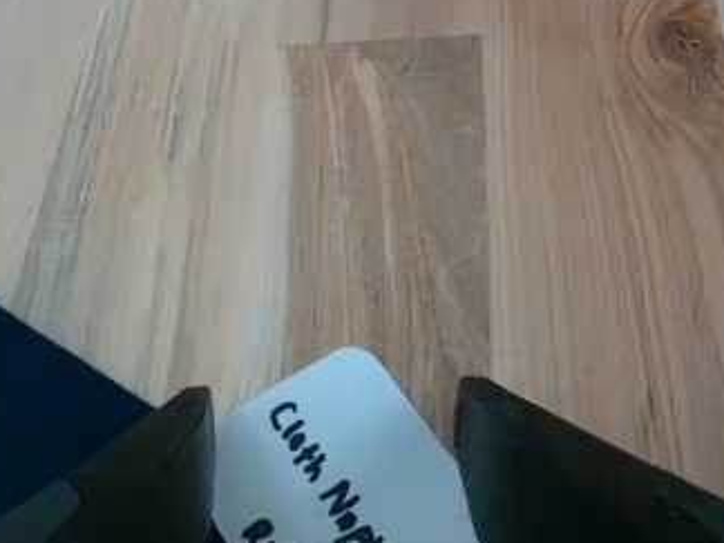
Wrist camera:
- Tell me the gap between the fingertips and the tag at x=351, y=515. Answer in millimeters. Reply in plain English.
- The distance from the fingertips to the tag at x=351, y=515 is 15 millimeters.
